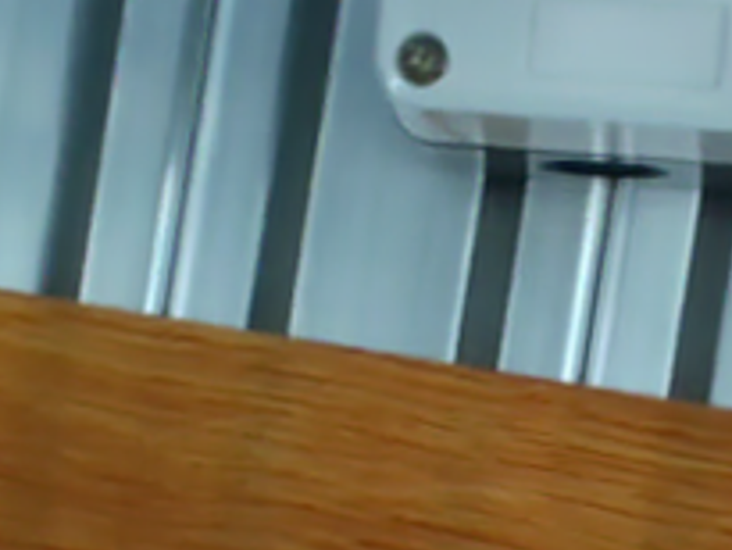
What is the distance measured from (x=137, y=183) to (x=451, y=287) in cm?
6.3

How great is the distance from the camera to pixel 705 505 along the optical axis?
0.292 meters

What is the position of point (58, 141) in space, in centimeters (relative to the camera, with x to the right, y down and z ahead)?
(-5.8, -2.5, 31.1)

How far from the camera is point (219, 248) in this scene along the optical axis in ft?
1.007

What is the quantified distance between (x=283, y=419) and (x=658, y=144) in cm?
9.2

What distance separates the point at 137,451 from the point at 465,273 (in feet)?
0.230

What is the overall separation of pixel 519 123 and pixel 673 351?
0.075 meters

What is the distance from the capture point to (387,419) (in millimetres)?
299

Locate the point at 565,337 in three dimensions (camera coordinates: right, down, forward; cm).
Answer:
(3.7, 1.2, 29.9)

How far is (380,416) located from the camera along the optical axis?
0.983ft

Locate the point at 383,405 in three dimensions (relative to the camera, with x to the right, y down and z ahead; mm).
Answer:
(3, 24, 300)

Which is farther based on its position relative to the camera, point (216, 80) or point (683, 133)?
point (216, 80)

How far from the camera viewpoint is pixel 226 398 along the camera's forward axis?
303mm

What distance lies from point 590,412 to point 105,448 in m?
0.091

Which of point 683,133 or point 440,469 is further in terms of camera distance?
point 440,469

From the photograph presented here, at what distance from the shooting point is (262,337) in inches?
11.93

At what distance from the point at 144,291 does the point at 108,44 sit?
0.154ft

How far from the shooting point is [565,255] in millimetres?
300

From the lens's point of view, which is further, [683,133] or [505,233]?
[505,233]

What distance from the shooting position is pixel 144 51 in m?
0.311

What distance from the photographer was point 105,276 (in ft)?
1.013
